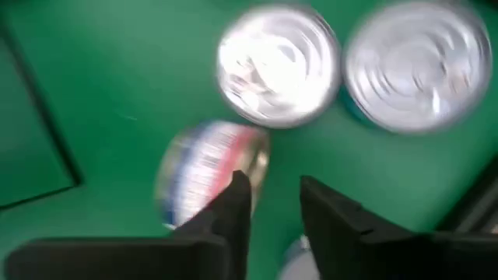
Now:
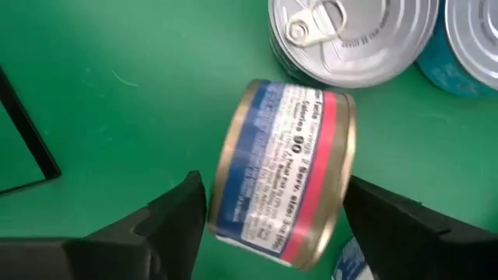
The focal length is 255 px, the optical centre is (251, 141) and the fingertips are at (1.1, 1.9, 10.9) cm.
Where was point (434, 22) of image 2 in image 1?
[337, 82]
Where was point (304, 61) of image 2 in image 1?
[245, 107]
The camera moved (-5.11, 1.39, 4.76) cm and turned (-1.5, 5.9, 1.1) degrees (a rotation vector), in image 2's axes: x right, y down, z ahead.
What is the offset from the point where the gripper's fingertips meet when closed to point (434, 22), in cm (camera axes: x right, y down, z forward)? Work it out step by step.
In image 1: (337, 82)
Lens distortion: small
With the camera's turn undone = (337, 82) rotated by (1.5, -5.9, -1.1) degrees = (308, 75)
Parallax in x = 308 - 434 = -126 px
Pixels from centre = 308 - 251 = 57 px
Depth = (focal length × move right - pixels from centre × move ahead) / parallax = (255 × (-5.11) - 57 × 4.76) / (-126) = (-1303.05 - 271.32) / (-126) = -1574.37 / (-126) = 12.5 cm
Right of the camera = (x - centre x) × depth / focal length = (434 - 251) × 12.5 / 255 = 9.0 cm
Down from the camera = (y - centre y) × depth / focal length = (22 - 141) × 12.5 / 255 = -5.8 cm
From the fingertips = (right, down, depth) - fingertips = (9.0, -5.8, 12.5) - (1.1, 1.9, 10.9) = (7.9, -7.7, 1.6) cm
Between the fingers? no
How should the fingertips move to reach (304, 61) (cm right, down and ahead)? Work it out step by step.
In image 1: (245, 107)
Lens distortion: small
With the camera's turn undone = (245, 107) rotated by (1.5, -5.9, -1.1) degrees = (218, 100)
Parallax in x = 218 - 304 = -86 px
Pixels from centre = 218 - 251 = -33 px
Depth = (focal length × move right - pixels from centre × move ahead) / parallax = (255 × (-5.11) - (-33) × 4.76) / (-86) = (-1303.05 - (-157.08)) / (-86) = -1145.97 / (-86) = 13.3 cm
Right of the camera = (x - centre x) × depth / focal length = (304 - 251) × 13.3 / 255 = 2.8 cm
Down from the camera = (y - centre y) × depth / focal length = (61 - 141) × 13.3 / 255 = -4.2 cm
From the fingertips = (right, down, depth) - fingertips = (2.8, -4.2, 13.3) - (1.1, 1.9, 10.9) = (1.7, -6.1, 2.4) cm
Between the fingers? no
